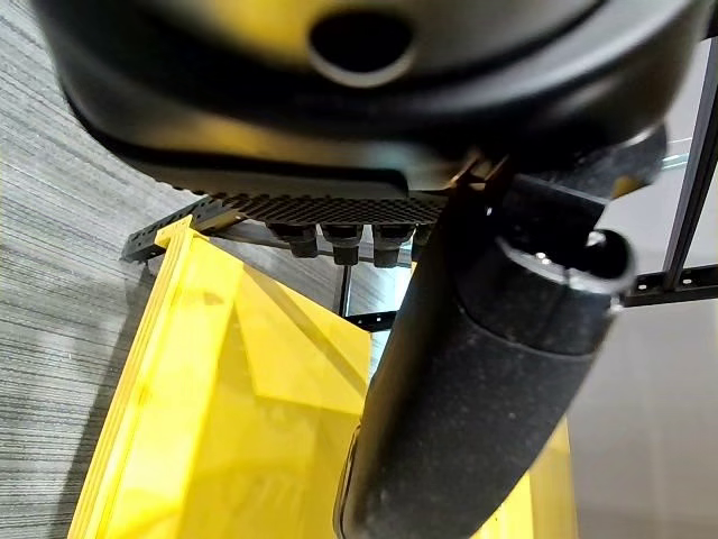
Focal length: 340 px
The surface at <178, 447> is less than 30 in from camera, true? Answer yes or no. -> Yes.
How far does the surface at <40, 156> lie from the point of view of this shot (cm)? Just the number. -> 48.8
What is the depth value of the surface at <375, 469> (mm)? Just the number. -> 89
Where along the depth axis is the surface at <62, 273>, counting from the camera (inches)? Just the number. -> 19.5
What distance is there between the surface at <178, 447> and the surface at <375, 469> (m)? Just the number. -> 0.411
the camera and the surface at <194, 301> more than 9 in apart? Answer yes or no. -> Yes.
